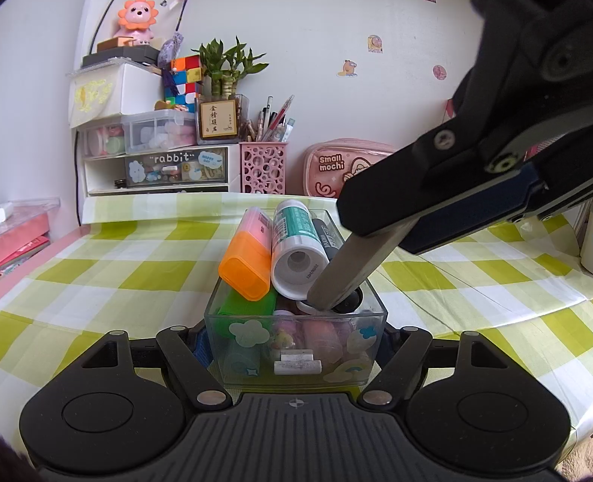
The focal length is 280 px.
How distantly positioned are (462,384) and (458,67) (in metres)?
0.593

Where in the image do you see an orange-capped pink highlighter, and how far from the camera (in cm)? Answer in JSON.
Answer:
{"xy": [246, 259], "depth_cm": 11.5}

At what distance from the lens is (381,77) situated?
42.7 centimetres

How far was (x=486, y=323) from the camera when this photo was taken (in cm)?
15.6

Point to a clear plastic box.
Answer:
(368, 357)

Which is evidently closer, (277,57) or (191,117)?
(191,117)

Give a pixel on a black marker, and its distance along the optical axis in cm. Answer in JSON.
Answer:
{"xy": [329, 237], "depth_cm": 18.6}

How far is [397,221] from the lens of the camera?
0.207 feet

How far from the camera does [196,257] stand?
244mm

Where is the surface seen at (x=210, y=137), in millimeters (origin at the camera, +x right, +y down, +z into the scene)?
(-130, -157, 392)

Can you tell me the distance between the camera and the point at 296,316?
0.331 ft

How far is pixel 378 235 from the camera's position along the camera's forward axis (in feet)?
0.236

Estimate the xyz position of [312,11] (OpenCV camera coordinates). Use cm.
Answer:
(2.8, -40.9, 37.6)

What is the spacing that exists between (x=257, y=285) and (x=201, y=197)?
0.233 metres

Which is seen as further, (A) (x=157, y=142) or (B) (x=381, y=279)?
(A) (x=157, y=142)

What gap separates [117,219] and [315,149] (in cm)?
28.3

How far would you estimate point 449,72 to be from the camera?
417 millimetres

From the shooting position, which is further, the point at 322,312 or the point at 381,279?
the point at 381,279

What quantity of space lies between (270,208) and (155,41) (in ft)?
1.254

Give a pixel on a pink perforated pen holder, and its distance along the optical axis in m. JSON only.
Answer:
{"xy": [263, 167], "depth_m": 0.418}

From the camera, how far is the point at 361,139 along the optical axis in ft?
1.419
